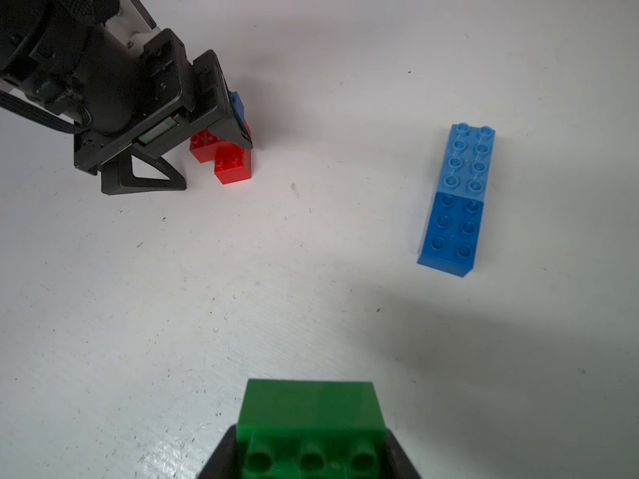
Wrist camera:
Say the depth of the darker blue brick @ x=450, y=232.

173 mm, roughly.

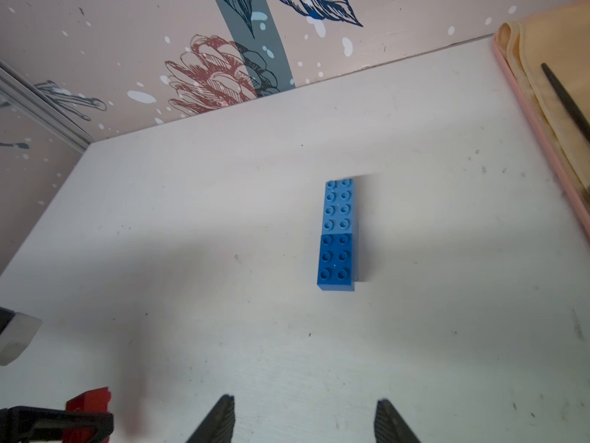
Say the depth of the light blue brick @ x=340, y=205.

234 mm, roughly.

